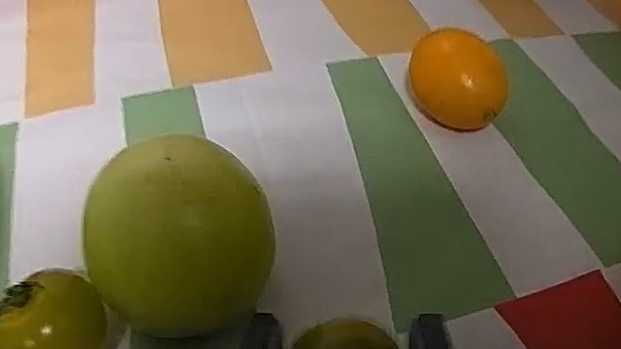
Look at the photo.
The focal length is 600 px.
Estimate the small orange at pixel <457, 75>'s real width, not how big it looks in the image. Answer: 0.035 m
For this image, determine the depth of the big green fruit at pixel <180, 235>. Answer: 0.128 m
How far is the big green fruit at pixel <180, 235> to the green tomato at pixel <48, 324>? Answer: 0.038 m
